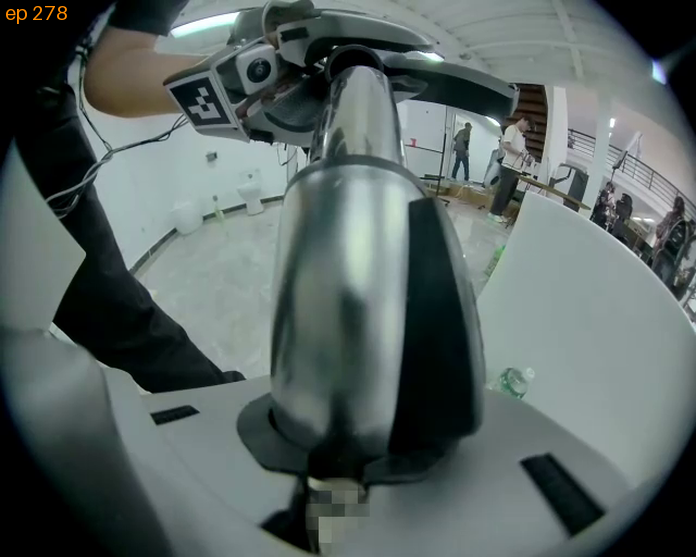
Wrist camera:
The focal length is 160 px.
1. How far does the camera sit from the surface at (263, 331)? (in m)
0.686
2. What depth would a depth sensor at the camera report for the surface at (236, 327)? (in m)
0.696
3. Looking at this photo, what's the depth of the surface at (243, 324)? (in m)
0.710
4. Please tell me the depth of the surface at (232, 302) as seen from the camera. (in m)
0.827
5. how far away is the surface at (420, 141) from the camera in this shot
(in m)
1.848
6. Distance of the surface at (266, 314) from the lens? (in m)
0.760
